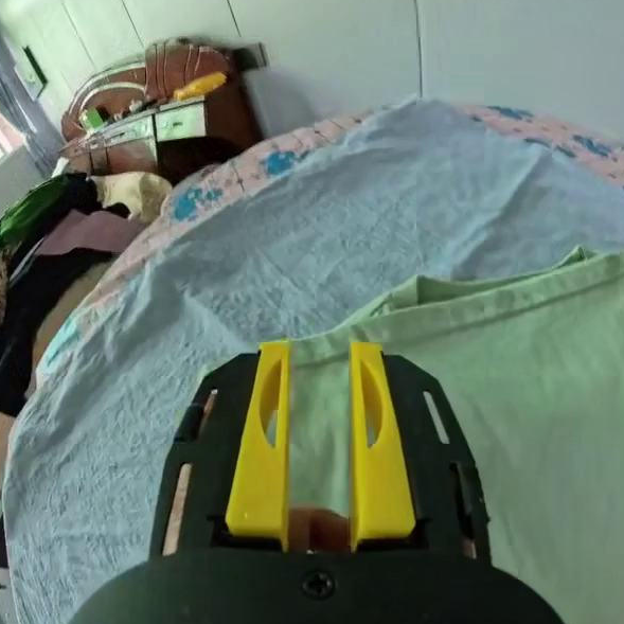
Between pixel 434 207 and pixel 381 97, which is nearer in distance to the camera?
pixel 434 207

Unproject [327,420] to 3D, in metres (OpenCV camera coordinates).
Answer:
(0.011, 0.073, 0.193)

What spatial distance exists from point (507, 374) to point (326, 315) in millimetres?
157

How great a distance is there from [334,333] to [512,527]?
0.606ft

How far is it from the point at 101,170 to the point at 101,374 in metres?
1.840

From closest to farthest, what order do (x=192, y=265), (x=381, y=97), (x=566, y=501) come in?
(x=566, y=501), (x=192, y=265), (x=381, y=97)

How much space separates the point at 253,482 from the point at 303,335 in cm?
19.5

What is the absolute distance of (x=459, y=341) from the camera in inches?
8.27

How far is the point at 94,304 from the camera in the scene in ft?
1.210

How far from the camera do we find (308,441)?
0.187 metres

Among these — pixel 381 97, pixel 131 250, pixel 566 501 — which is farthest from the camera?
pixel 381 97

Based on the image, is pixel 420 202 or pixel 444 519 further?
pixel 420 202

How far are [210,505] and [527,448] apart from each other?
0.644 ft

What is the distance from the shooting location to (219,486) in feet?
0.207

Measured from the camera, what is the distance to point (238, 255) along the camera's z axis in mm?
335

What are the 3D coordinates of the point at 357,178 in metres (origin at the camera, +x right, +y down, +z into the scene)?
(0.060, -0.180, 0.382)

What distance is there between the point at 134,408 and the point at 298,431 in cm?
17.6

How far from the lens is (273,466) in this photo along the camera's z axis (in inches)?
2.71

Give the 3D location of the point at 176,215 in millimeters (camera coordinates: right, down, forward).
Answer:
(-220, -162, 452)

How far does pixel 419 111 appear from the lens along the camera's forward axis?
44.4cm

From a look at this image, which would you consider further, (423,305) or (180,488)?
(423,305)

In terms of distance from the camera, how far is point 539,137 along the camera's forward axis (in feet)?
1.387

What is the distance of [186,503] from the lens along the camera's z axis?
0.193 feet
